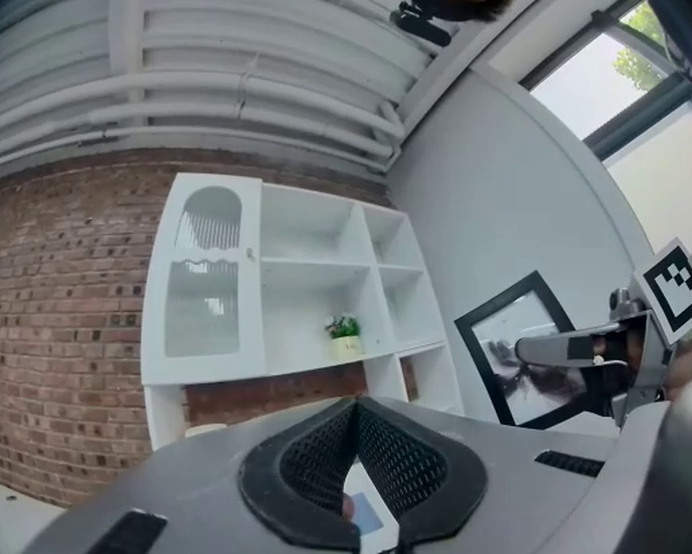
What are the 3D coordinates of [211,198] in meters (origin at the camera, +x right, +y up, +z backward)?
(-0.436, 0.263, -0.582)

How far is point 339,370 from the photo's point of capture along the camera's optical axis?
82.5 centimetres

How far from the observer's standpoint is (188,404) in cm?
55.4

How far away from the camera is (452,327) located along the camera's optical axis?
1107 mm

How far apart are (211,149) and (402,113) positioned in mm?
1342

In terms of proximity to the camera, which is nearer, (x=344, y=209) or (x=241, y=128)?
(x=344, y=209)

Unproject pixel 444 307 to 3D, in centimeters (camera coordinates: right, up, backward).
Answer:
(60.7, -18.1, -116.9)

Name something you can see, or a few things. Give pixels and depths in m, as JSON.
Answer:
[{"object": "arched translucent panel", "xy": [204, 270], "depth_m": 0.484}]

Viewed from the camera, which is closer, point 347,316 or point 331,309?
point 347,316

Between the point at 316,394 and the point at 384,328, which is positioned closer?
the point at 384,328

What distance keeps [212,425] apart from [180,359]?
0.883ft

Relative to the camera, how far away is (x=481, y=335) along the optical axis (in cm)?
19.7

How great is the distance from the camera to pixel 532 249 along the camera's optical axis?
2.432 ft

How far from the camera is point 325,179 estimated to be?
1367mm

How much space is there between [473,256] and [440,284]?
0.279 meters

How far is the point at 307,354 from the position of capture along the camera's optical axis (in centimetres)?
74.1

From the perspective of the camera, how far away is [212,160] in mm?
1046

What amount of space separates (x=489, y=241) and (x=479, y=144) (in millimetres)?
585
